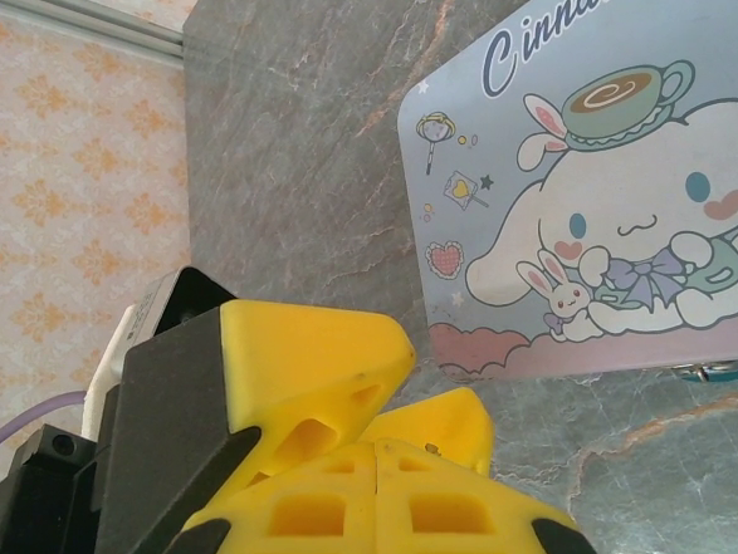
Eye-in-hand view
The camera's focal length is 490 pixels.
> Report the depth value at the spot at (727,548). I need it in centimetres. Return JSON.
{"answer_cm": 18.2}
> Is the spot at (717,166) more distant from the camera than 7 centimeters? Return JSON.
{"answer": true}
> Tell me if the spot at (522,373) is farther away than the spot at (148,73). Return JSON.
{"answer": false}
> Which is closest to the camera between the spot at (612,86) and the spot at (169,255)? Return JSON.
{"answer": "spot at (612,86)"}
